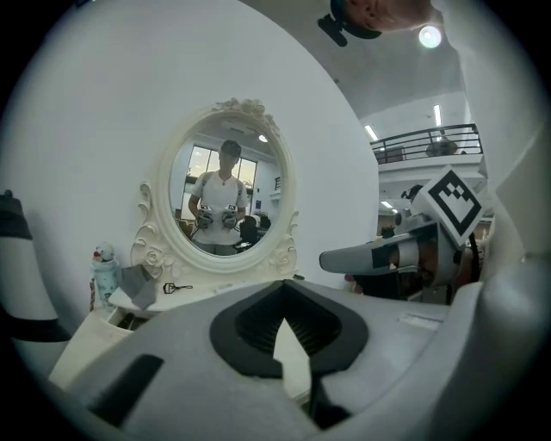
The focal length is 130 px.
- the spot at pixel (302, 291) camera range: 9 cm
- farther from lens, the spot at pixel (364, 163) or the spot at pixel (238, 150): the spot at pixel (364, 163)
- closer: the spot at pixel (382, 133) or the spot at pixel (268, 181): the spot at pixel (268, 181)
- farther from camera (the spot at pixel (375, 275) vs the spot at pixel (265, 266)): the spot at pixel (265, 266)
- direct distance the spot at pixel (364, 163)–the spot at pixel (382, 133): 344 cm
